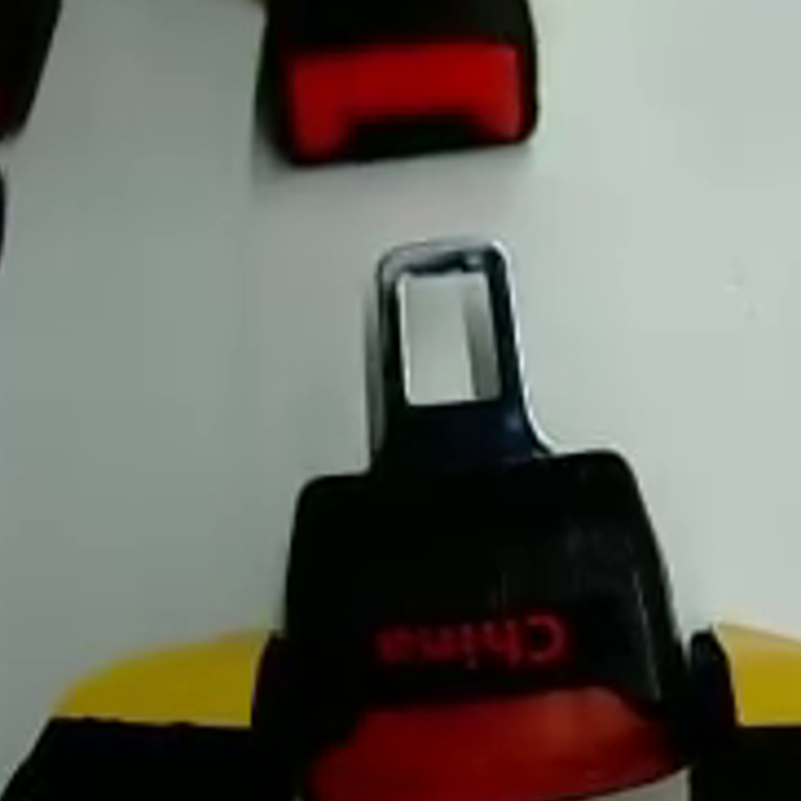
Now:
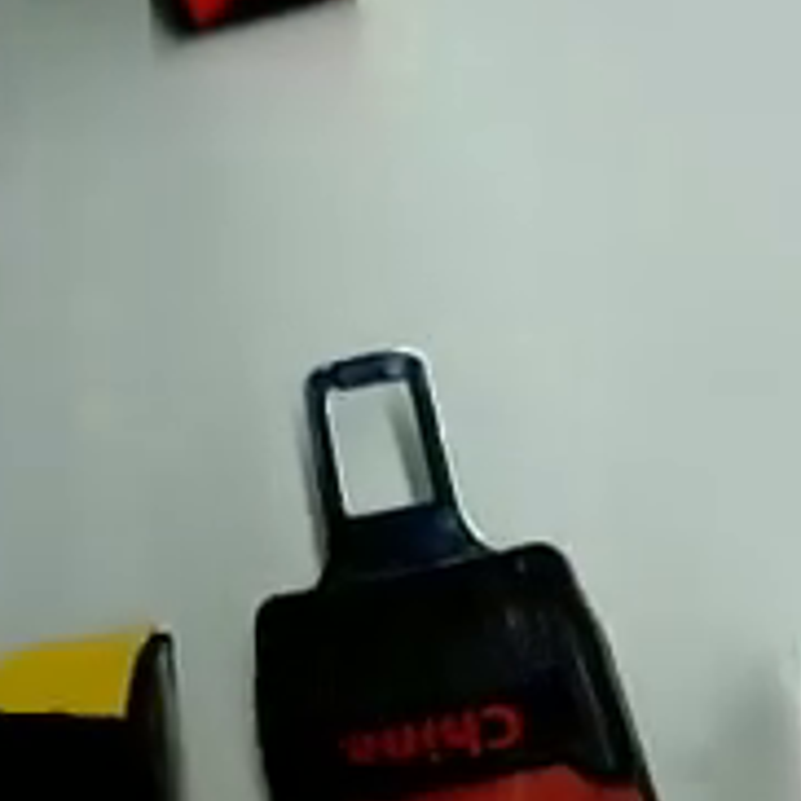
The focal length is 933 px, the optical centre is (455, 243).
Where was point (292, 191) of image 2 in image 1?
hidden
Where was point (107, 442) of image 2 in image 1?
hidden
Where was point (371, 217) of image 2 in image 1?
hidden
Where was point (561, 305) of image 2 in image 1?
hidden
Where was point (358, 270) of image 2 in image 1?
hidden
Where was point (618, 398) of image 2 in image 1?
out of view
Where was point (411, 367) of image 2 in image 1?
moved
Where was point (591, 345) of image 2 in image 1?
hidden
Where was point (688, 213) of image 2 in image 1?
out of view
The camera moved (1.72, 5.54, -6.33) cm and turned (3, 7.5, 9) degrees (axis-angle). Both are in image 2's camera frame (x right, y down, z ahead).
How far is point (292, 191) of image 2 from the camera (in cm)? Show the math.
In image 1: hidden, so can't triangulate
Depth ≈ 20.9 cm
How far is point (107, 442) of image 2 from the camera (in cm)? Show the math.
In image 1: hidden, so can't triangulate
Depth ≈ 17.0 cm
